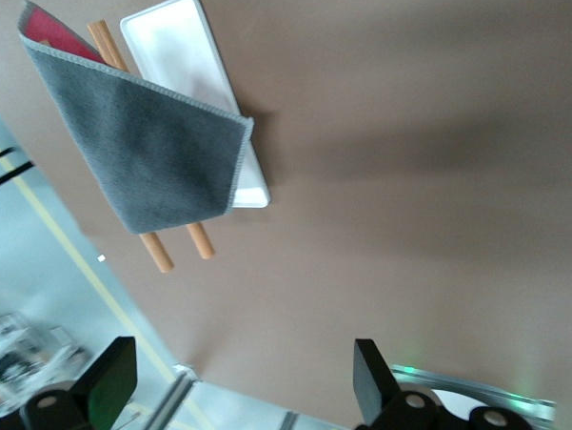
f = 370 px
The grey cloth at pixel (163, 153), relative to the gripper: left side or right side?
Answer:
left
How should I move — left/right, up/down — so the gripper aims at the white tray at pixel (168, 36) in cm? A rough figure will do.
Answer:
left by 9, up by 22
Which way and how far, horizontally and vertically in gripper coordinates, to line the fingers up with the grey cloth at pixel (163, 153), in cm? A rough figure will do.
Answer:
left by 9, up by 9
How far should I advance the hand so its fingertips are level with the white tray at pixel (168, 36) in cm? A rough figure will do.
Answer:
23
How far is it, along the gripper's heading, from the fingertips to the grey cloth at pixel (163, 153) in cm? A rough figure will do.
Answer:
17
